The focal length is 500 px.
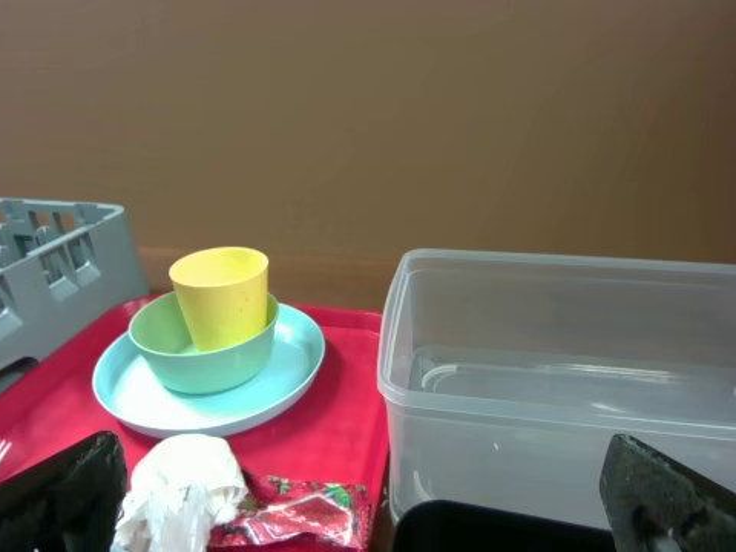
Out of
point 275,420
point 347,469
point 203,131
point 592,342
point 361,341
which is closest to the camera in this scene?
point 347,469

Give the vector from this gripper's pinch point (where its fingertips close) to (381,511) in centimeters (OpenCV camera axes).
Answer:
(0.9, 10.2, 19.3)

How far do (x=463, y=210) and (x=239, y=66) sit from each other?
1.009ft

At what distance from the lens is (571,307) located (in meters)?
0.386

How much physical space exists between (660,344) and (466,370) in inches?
5.94

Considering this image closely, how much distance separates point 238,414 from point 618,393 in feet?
0.951

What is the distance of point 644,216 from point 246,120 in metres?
0.473

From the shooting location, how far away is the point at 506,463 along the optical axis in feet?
0.844

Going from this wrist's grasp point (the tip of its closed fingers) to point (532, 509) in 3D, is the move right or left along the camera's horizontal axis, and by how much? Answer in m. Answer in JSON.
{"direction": "right", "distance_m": 0.093}

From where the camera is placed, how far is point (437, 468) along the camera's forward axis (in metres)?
0.272

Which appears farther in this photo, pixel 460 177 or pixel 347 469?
pixel 460 177

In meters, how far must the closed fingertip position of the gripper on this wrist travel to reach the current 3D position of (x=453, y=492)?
0.214

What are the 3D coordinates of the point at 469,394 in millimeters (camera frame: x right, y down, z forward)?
(79, 92, 388)

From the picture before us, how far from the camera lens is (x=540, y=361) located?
1.353 feet

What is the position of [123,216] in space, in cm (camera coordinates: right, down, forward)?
(-24.6, -5.9, 49.5)

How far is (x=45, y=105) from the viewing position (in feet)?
2.062

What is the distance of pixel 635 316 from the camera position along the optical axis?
0.381m

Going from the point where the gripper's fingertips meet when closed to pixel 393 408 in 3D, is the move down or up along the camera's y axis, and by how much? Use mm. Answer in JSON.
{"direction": "down", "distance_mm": 31}

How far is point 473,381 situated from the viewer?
40.0cm

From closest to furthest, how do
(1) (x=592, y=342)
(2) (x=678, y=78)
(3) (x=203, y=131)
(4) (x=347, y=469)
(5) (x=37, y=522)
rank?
(5) (x=37, y=522)
(4) (x=347, y=469)
(1) (x=592, y=342)
(2) (x=678, y=78)
(3) (x=203, y=131)

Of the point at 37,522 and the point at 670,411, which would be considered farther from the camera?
the point at 670,411

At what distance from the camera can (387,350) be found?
0.884ft

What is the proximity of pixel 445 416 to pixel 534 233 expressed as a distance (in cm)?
40.3

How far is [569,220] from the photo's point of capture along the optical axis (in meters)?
0.575

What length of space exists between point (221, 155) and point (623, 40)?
46.0 centimetres

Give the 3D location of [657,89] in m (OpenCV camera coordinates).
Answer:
(0.292, -0.188, 0.500)

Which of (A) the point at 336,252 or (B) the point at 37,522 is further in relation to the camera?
(A) the point at 336,252
